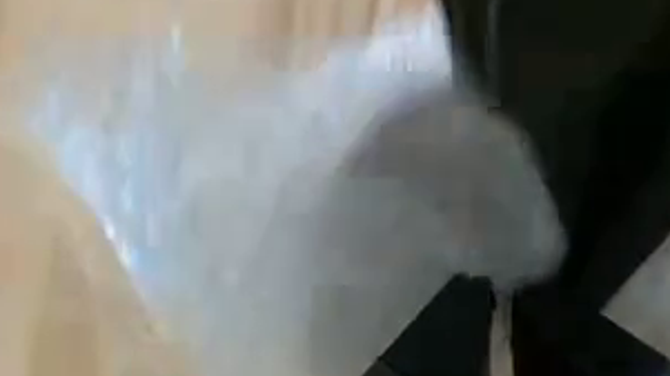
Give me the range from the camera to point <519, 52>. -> Around 8.2 cm.
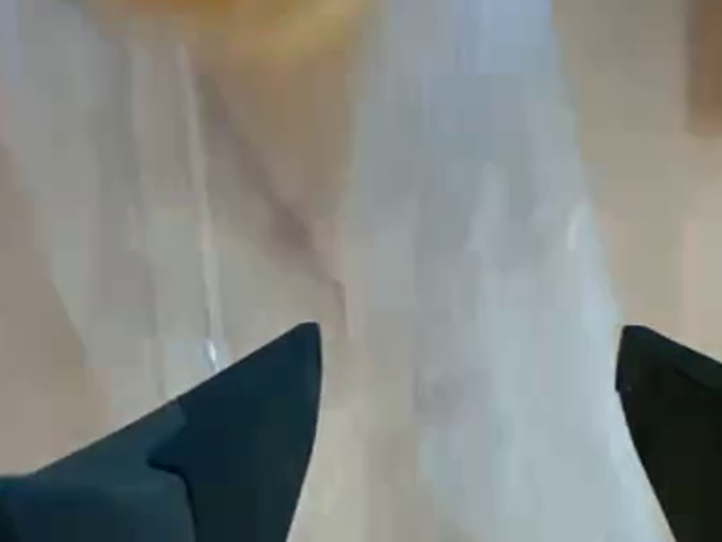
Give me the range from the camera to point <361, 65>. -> Around 19.8 cm.
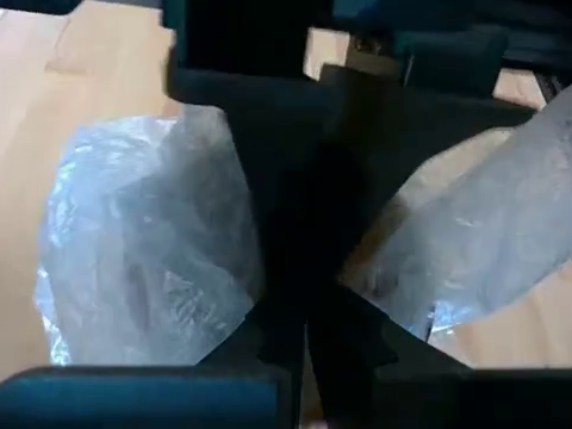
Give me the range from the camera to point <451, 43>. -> Around 7.4 cm.
